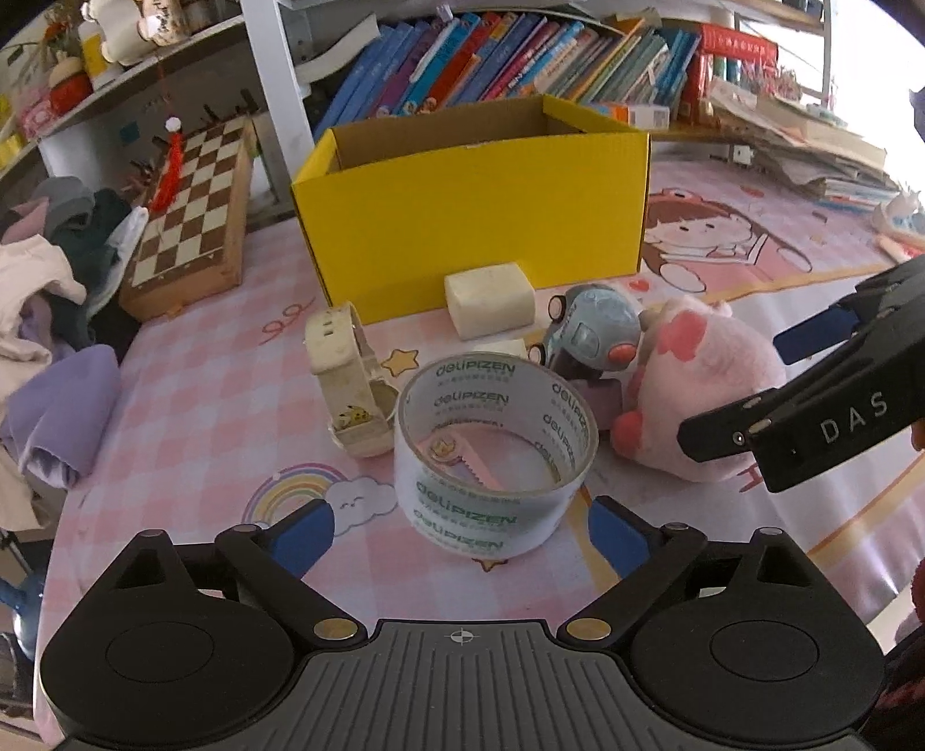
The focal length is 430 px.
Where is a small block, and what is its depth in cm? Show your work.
Location: (489, 298)
Endpoints: (449, 310), (533, 289)
Span in the image = sqrt((533 - 449)^2 + (310 - 289)^2) = 87 px
Physical span ≈ 5.6 cm
Distance = focal length * physical span / span in the image = 430 * 5.6 / 87 = 27.7 cm
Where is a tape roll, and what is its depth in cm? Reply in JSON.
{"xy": [506, 392], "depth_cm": 20.9}
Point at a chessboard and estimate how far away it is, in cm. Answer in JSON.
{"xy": [188, 256], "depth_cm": 35.6}
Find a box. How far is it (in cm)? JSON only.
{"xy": [541, 183], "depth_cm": 25.1}
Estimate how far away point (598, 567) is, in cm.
17.3
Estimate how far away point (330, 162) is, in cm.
33.4
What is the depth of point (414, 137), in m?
0.392
